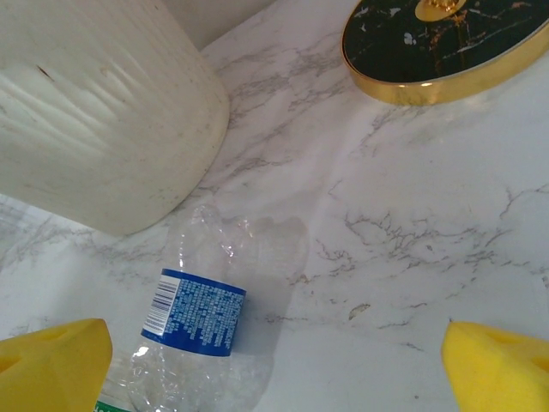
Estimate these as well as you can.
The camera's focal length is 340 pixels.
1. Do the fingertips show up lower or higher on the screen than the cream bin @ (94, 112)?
In the picture, the fingertips appear lower than the cream bin @ (94, 112).
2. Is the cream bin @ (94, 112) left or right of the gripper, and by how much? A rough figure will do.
My estimate is 0.13 m left.
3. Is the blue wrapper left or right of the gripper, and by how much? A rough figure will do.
My estimate is 0.04 m left.
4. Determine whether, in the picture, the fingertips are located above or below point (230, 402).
In the picture, the fingertips are above point (230, 402).
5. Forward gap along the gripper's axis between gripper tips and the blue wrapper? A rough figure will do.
The blue wrapper is 0.08 m ahead.
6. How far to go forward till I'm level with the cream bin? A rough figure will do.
I'd say 0.17 m.
